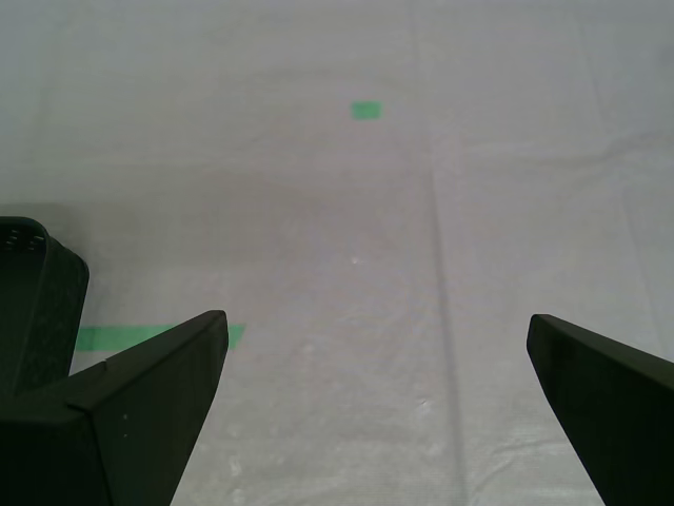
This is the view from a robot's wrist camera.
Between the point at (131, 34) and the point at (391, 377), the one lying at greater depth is the point at (131, 34).
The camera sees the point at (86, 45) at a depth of 41 centimeters.
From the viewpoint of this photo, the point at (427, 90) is 39 centimeters away.
